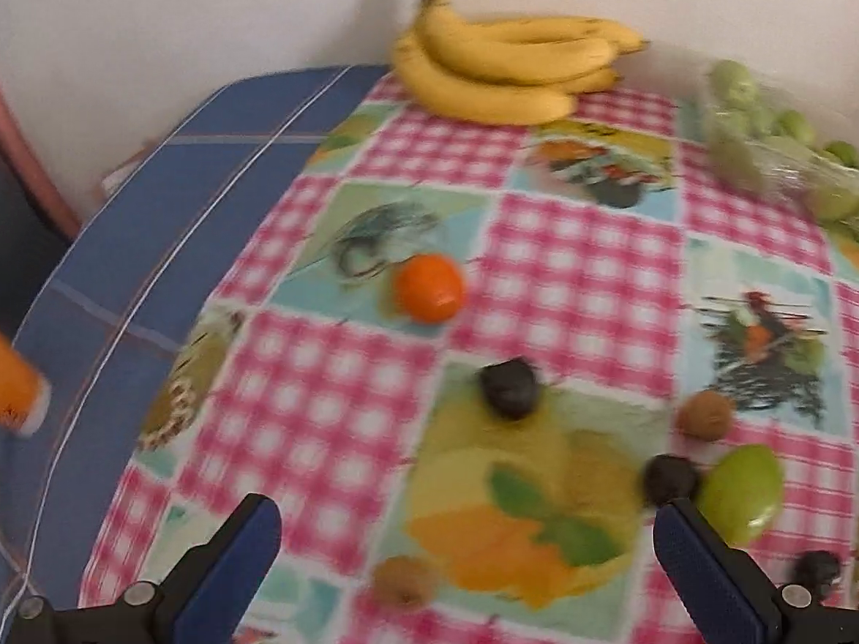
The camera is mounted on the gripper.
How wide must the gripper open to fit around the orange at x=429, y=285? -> Around 1.5 inches
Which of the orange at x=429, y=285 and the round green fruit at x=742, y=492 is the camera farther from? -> The orange
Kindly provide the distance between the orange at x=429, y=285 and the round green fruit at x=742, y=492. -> Around 7.0 inches
